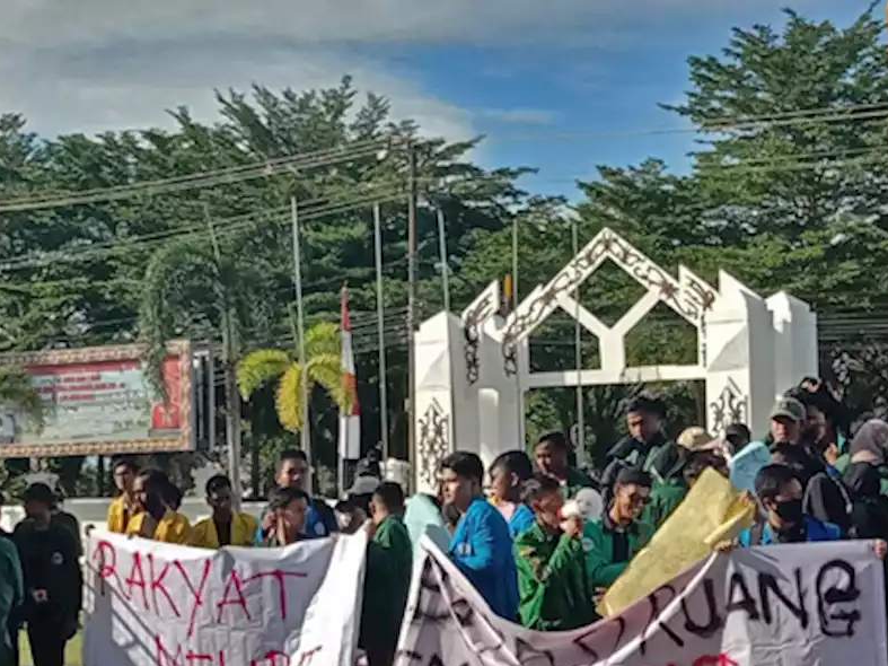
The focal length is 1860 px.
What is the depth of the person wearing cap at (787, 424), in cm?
1187.5
